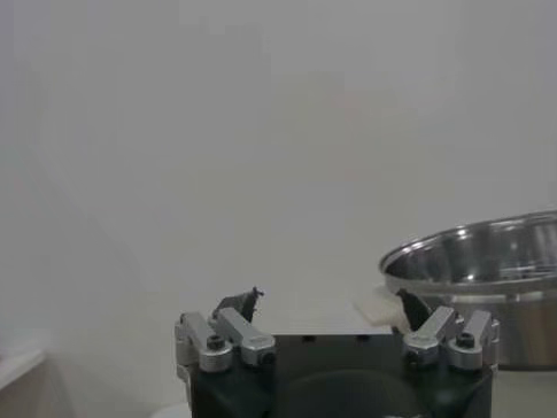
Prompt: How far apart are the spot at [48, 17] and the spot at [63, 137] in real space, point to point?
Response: 190 millimeters

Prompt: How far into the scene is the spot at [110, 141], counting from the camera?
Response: 667 millimeters

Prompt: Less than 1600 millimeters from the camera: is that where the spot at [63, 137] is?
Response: yep

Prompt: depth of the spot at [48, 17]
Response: 641 millimeters

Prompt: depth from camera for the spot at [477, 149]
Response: 666 millimeters

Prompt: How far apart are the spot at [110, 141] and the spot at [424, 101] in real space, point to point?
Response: 551 millimeters

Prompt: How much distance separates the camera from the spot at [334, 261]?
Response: 692 millimeters

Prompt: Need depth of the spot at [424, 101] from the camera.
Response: 656 millimeters

